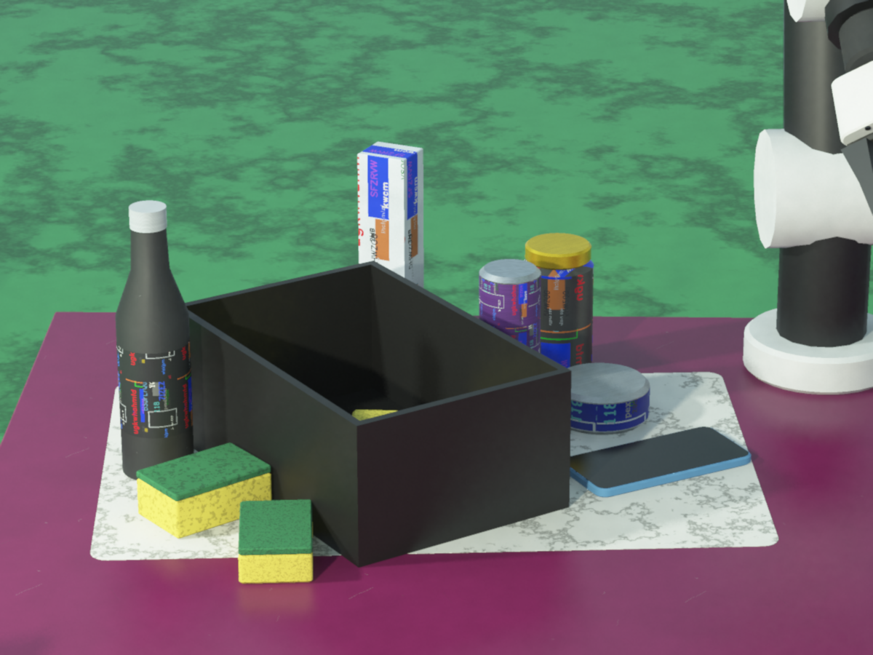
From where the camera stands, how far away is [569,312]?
8.413ft

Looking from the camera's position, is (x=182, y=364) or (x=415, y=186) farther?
(x=415, y=186)

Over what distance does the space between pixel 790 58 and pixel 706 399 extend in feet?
1.008

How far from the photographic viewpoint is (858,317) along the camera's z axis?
2.570 metres

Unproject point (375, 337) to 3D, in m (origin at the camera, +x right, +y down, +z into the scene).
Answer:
(-0.053, 0.009, 2.541)

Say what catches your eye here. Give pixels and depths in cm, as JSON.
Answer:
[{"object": "jar", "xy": [564, 296], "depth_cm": 255.8}, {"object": "bottle", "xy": [153, 350], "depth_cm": 234.4}]

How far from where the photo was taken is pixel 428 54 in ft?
18.679

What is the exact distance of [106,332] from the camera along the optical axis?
8.856 feet

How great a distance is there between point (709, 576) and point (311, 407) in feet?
1.102

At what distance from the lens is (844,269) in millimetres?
2543

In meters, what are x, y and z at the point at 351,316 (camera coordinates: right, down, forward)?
(-0.075, -0.010, 2.528)

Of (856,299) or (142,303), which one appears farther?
(856,299)

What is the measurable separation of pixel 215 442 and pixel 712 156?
2802mm

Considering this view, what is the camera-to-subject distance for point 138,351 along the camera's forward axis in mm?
2346

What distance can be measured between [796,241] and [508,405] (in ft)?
1.282

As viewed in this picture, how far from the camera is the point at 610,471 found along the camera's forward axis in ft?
7.831

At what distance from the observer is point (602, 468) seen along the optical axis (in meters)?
2.392

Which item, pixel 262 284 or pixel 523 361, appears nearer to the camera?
pixel 523 361
